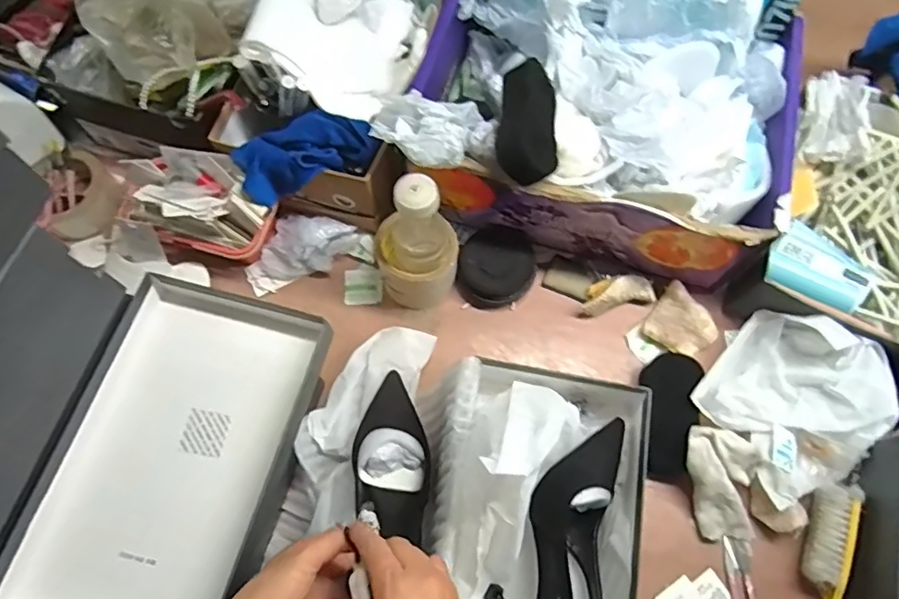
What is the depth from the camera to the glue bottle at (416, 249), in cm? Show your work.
Edges: (400, 177), (436, 305)
Actual size across the line of sight ≈ 13.9 cm
Size in the image = √((436 - 400)² + (305 - 177)²) = 133 px
Focal length ≈ 570 px
Distance from the camera = focal length × actual size / size in the image = 570 × 13.9 / 133 = 59.6 cm
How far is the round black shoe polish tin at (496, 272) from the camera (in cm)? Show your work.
Edges: (495, 225), (495, 308)
Actual size across the line of sight ≈ 9.8 cm
Size in the image = 308 - 225 = 83 px
Distance from the camera = focal length × actual size / size in the image = 570 × 9.8 / 83 = 67.3 cm
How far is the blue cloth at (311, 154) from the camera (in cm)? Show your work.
Edges: (242, 189), (382, 141)
Actual size across the line of sight ≈ 16.3 cm
Size in the image = √((382 - 242)² + (189 - 141)²) = 148 px
Distance from the camera = focal length × actual size / size in the image = 570 × 16.3 / 148 = 62.8 cm
